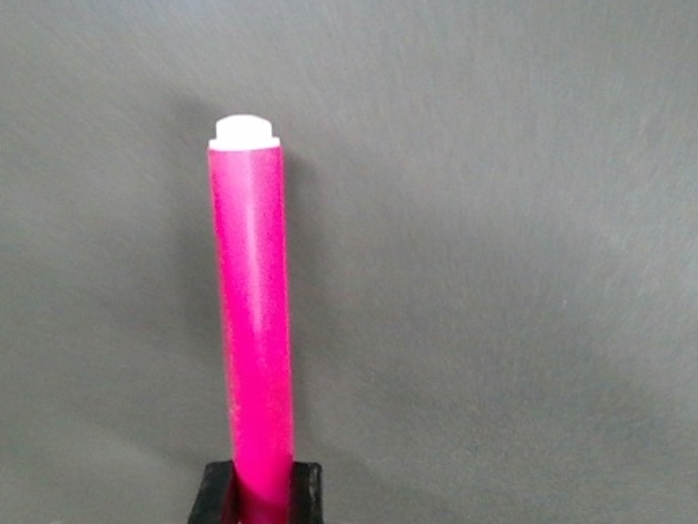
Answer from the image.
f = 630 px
Checking the pink marker at (251, 332) against pixel (114, 336), the one with less depth is the pink marker at (251, 332).
For pixel (521, 492) versus pixel (680, 139), closer to the camera is pixel (680, 139).
The distance from the camera to pixel (306, 301) comes out to 16 centimetres.
As far as I can tell, pixel (567, 415) is 17 centimetres from the camera.
From the lens, pixel (676, 393) is about 17 centimetres away.
